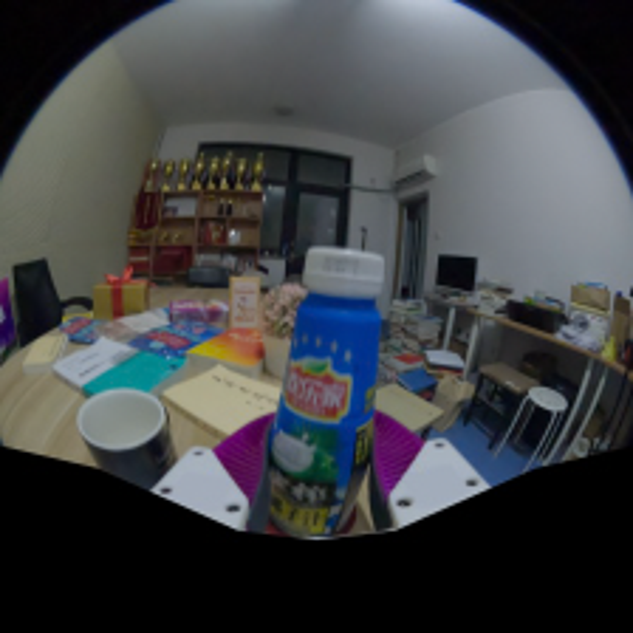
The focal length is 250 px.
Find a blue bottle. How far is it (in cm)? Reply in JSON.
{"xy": [320, 433], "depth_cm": 9.7}
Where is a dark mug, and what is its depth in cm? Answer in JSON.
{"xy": [125, 430], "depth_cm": 14.4}
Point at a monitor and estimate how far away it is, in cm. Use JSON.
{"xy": [453, 272], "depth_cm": 241.2}
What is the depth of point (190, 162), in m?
2.501
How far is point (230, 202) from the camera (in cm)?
284.9
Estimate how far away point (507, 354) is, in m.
1.749
